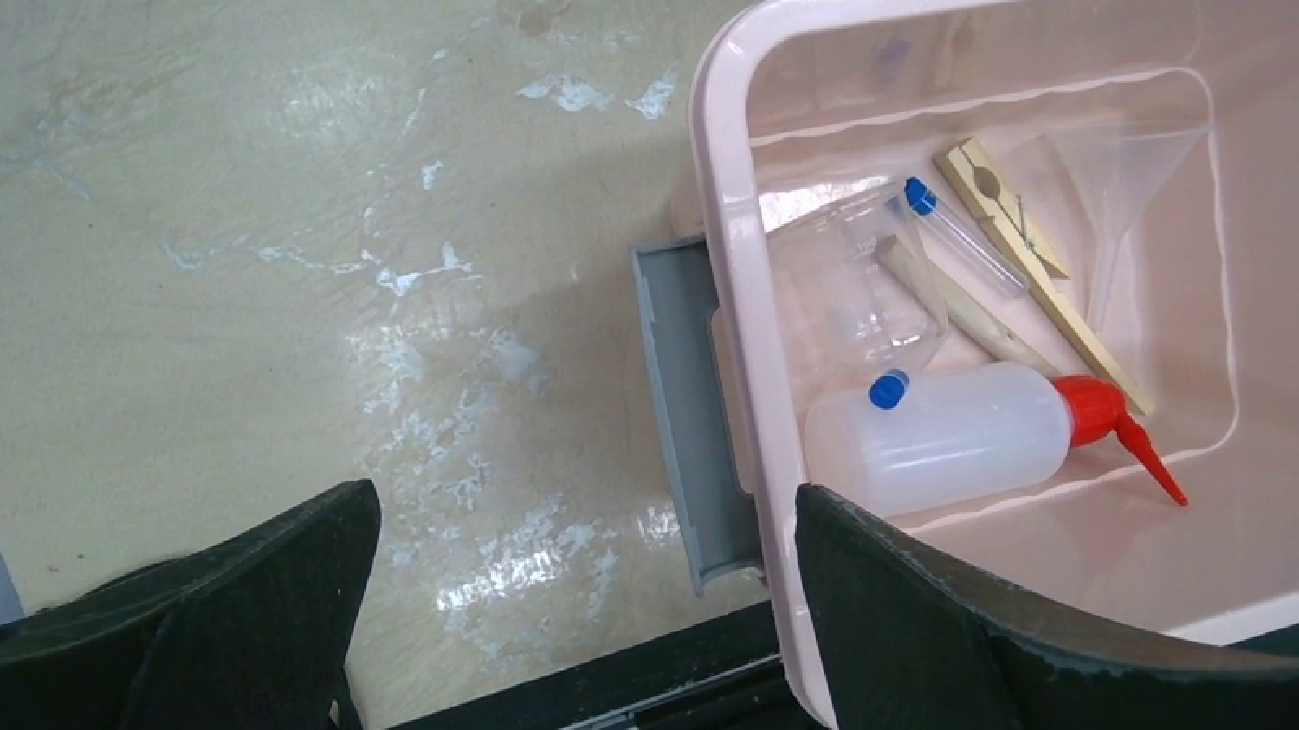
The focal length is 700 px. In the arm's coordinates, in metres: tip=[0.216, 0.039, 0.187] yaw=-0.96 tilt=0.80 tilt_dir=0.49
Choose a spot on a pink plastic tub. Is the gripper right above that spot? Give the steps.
Pink plastic tub: pixel (851, 78)
Spot straight below the gripper: (551, 415)
Offset right in the picture ~ 0.093 m
Offset up in the picture ~ 0.121 m
Picture right, in the arm's axes = (cos(yaw), sin(yaw)) = (cos(-0.96), sin(-0.96)) = (0.574, -0.819)
Picture up, in the arm's axes = (-sin(yaw), cos(yaw)) = (0.819, 0.574)
Move = offset right * picture right + offset up * picture up = 0.093 * (0.574, -0.819) + 0.121 * (0.819, 0.574) = (0.152, -0.007) m
Target = tip + move = (0.216, 0.039) + (0.152, -0.007) = (0.368, 0.032) m
Distance to move = sqrt(0.152**2 + (-0.007)**2) = 0.152 m
Lined up (within 0.02 m)? 0.152 >= 0.02, so no
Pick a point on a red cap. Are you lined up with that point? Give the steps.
Red cap: pixel (1094, 402)
Spot straight below the gripper: (551, 415)
Offset right in the picture ~ 0.248 m
Offset up in the picture ~ 0.009 m
Picture right, in the arm's axes = (cos(yaw), sin(yaw)) = (cos(-0.96), sin(-0.96)) = (0.574, -0.819)
Picture up, in the arm's axes = (-sin(yaw), cos(yaw)) = (0.819, 0.574)
Move = offset right * picture right + offset up * picture up = 0.248 * (0.574, -0.819) + 0.009 * (0.819, 0.574) = (0.150, -0.198) m
Target = tip + move = (0.216, 0.039) + (0.150, -0.198) = (0.366, -0.159) m
Distance to move = sqrt(0.150**2 + (-0.198)**2) = 0.248 m
Lined up (within 0.02 m)? 0.248 >= 0.02, so no
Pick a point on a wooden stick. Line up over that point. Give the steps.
Wooden stick: pixel (951, 163)
Spot straight below the gripper: (551, 415)
Offset right in the picture ~ 0.187 m
Offset up in the picture ~ 0.121 m
Picture right, in the arm's axes = (cos(yaw), sin(yaw)) = (cos(-0.96), sin(-0.96)) = (0.574, -0.819)
Picture up, in the arm's axes = (-sin(yaw), cos(yaw)) = (0.819, 0.574)
Move = offset right * picture right + offset up * picture up = 0.187 * (0.574, -0.819) + 0.121 * (0.819, 0.574) = (0.206, -0.084) m
Target = tip + move = (0.216, 0.039) + (0.206, -0.084) = (0.422, -0.045) m
Distance to move = sqrt(0.206**2 + (-0.084)**2) = 0.222 m
Lined up before moving (within 0.02 m)? 0.222 >= 0.02, so no
